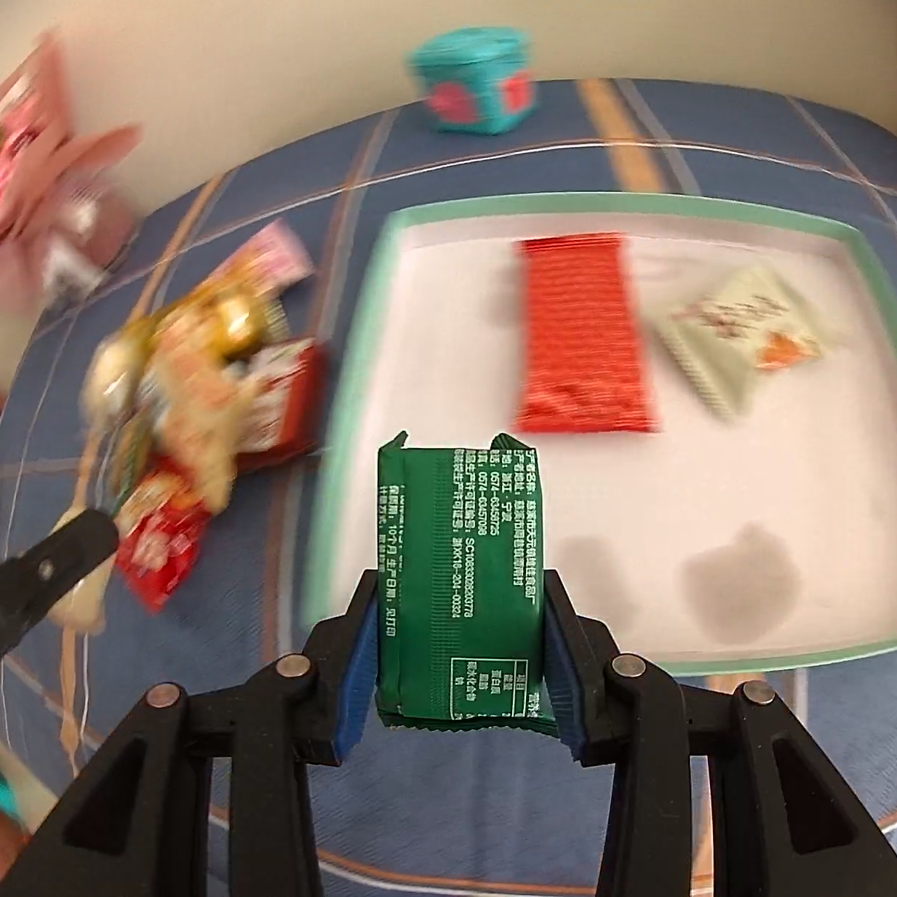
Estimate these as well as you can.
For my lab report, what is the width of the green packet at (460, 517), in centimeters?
3.8 cm.

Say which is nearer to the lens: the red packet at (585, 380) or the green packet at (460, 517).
The green packet.

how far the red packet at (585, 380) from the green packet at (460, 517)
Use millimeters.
118 mm.

